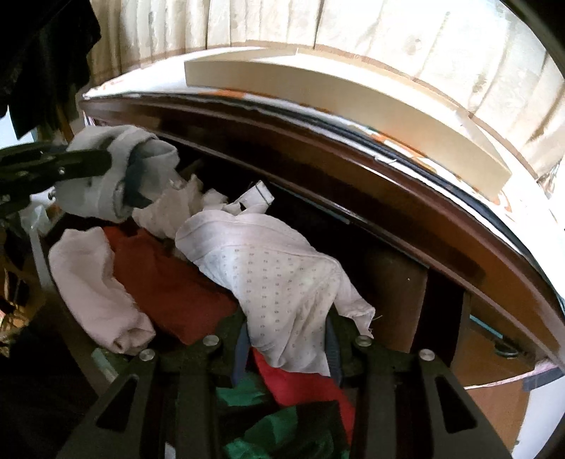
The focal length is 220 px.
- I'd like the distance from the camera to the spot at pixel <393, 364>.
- ~6.6cm
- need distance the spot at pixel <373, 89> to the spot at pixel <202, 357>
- ~17.0cm
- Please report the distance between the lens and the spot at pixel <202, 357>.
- ~6.7cm
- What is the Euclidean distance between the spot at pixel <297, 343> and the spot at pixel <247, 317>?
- ~2.6cm
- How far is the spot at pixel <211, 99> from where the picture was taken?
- ~14.0cm
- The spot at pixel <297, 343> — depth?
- ~9.2cm
